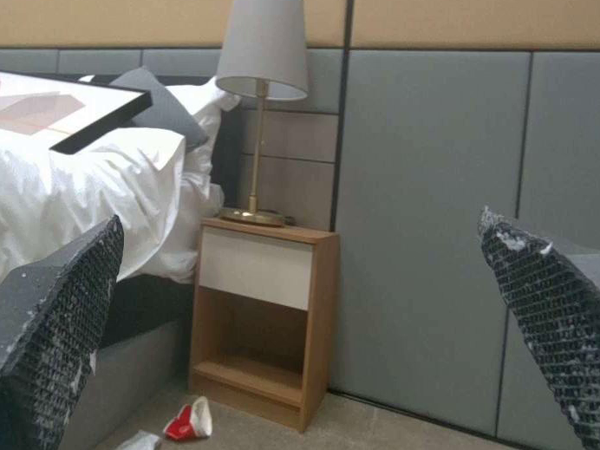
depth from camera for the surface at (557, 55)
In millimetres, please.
1298 millimetres
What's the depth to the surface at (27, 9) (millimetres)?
1847 millimetres
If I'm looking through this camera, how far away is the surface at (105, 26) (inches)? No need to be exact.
70 inches
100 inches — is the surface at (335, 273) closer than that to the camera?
Yes
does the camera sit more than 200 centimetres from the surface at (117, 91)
No
